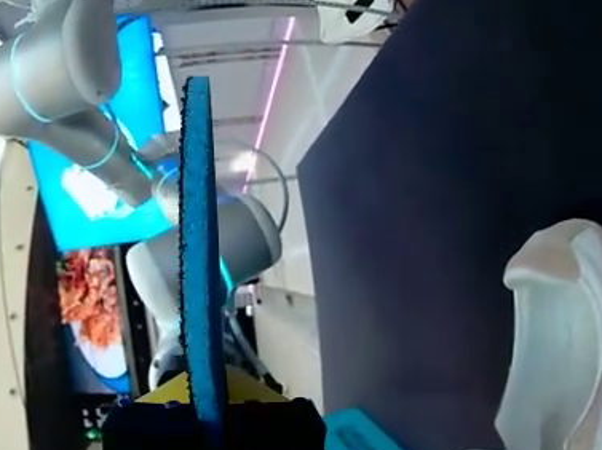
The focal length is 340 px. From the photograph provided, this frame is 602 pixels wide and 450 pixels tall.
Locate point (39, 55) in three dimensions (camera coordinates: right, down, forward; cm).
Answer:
(-24.5, -17.8, 22.8)

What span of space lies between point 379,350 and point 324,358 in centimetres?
38.5

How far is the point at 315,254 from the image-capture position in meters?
0.972

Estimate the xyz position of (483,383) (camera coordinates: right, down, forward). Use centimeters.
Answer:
(22.7, 17.6, 32.5)

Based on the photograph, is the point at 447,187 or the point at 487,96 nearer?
the point at 487,96

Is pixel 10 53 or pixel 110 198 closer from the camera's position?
pixel 10 53

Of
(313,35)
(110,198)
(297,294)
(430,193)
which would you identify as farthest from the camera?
(297,294)

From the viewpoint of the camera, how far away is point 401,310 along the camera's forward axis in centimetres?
52.4

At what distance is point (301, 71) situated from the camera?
309.6 centimetres

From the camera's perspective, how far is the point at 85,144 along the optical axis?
1.293ft

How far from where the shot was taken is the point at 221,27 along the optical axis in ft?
9.523

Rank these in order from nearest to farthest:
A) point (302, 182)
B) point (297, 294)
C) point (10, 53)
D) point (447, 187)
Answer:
point (10, 53) → point (447, 187) → point (302, 182) → point (297, 294)

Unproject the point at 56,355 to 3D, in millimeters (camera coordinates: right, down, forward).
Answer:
(-4757, 2669, 5098)

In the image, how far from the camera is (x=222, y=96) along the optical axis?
4086 millimetres

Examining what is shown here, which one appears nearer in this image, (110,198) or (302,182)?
(302,182)

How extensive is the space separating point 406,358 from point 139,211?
1301 millimetres

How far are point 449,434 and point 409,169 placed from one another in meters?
0.373

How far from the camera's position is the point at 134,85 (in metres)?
1.174

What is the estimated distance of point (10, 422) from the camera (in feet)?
11.261

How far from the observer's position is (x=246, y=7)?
1.556 meters

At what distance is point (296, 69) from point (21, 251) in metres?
5.124

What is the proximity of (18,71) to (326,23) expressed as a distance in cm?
133.0

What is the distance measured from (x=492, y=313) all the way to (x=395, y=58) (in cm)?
35.3
